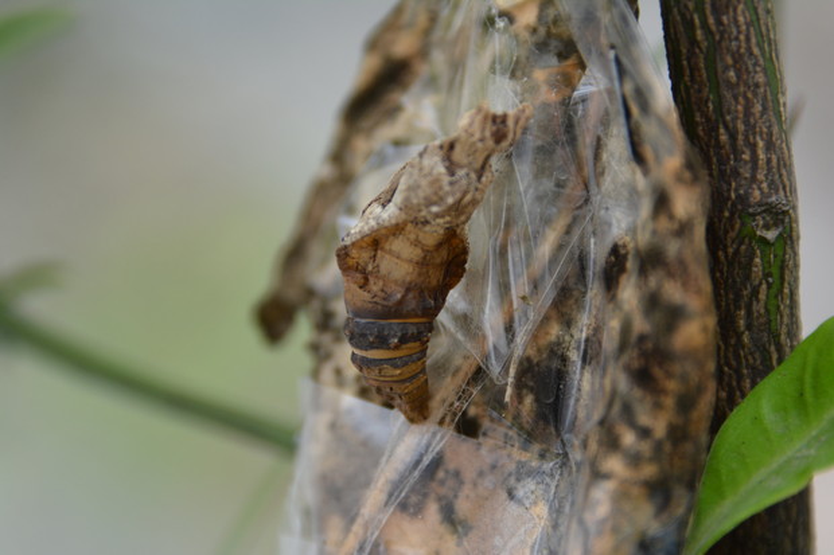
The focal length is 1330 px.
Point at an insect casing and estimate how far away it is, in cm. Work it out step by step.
Location: (417, 255)
Edges: (369, 382), (482, 105)
Size in pixels = √((482 − 369)² + (382 − 105)²) = 299 px
Physical size ≈ 2.8 cm
Distance from the camera = focal length × physical size / size in pixels = 1330 × 2.8 / 299 = 12.5 cm
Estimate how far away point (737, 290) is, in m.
0.130
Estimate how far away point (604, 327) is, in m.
0.122
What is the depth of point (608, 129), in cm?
12.3
